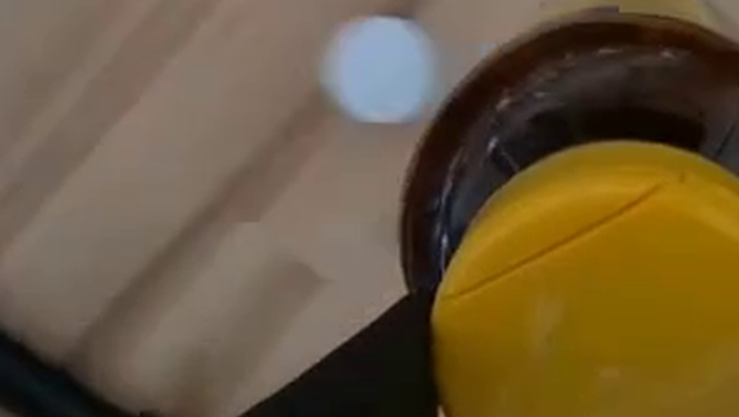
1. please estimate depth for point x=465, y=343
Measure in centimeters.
About 9.0 cm from the camera.
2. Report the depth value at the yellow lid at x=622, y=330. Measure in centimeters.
That's 8.4 cm.
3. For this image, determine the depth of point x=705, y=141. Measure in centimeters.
It's 10.1 cm away.
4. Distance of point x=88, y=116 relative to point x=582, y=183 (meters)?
Best guess: 0.327 m.
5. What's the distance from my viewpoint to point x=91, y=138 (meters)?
I'd say 0.377 m.
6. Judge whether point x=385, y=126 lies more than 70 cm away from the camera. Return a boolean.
False
